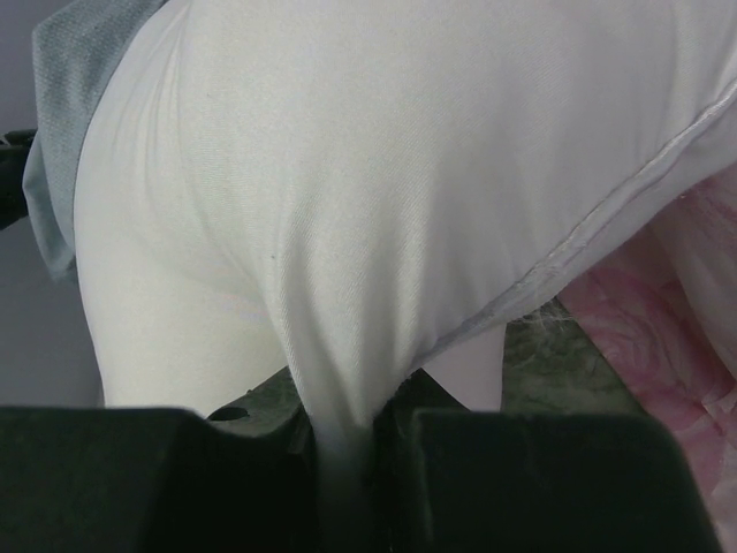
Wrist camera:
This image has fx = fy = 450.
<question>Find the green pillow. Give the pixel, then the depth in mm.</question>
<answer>I can't spot any green pillow.</answer>
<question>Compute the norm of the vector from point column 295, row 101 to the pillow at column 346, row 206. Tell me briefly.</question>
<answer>30 millimeters</answer>
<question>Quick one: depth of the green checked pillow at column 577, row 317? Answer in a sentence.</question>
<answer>I don't see the green checked pillow anywhere in the frame.</answer>
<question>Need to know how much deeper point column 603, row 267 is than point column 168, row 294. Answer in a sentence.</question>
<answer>That's about 119 millimeters.</answer>
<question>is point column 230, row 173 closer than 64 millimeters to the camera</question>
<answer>No</answer>
